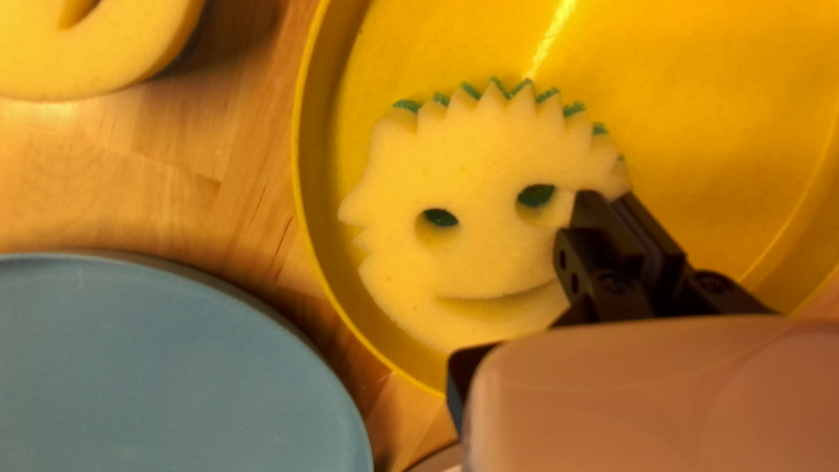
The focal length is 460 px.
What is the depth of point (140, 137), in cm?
18.1
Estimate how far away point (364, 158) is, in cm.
18.9
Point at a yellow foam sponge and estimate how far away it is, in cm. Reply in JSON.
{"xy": [83, 46], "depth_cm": 13.2}
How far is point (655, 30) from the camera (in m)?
0.181
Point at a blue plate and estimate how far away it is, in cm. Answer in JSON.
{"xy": [161, 382], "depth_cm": 22.5}
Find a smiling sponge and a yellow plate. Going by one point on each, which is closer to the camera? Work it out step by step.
Smiling sponge: pixel (485, 159), depth ≈ 14.7 cm
Yellow plate: pixel (703, 76), depth ≈ 19.1 cm
Comparison: 14.7 < 19.1
Closer to the camera: smiling sponge
